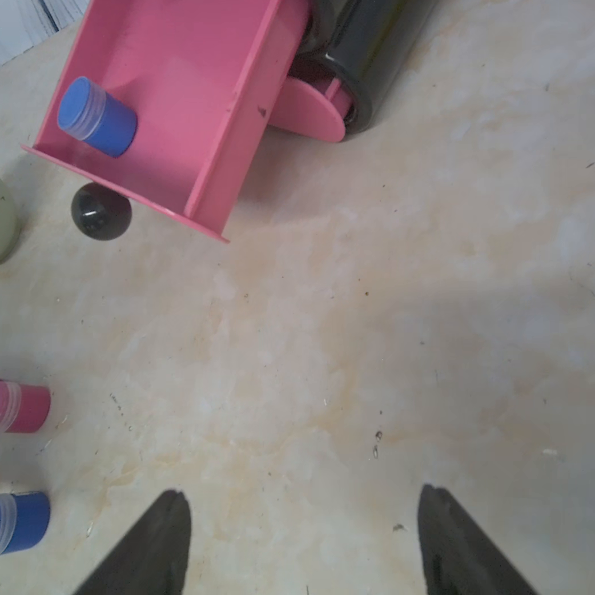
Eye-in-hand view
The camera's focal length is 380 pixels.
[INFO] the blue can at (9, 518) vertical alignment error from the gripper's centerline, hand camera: down by 5.7 in
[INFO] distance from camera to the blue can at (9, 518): 9.4 in
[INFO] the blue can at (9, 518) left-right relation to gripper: left
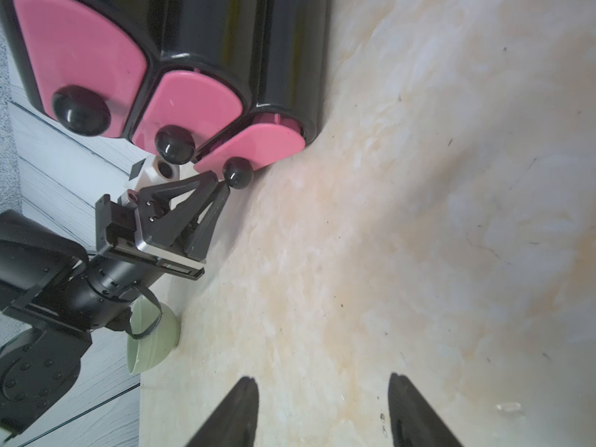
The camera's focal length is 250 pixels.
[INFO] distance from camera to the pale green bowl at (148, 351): 15.2 in
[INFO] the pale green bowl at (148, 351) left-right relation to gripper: left
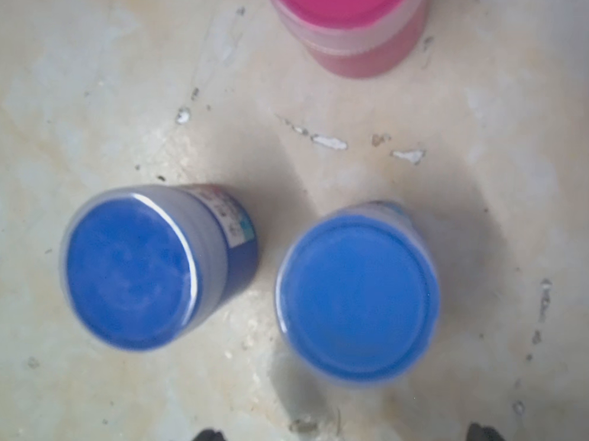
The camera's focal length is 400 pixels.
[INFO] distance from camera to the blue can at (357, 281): 3.0 in
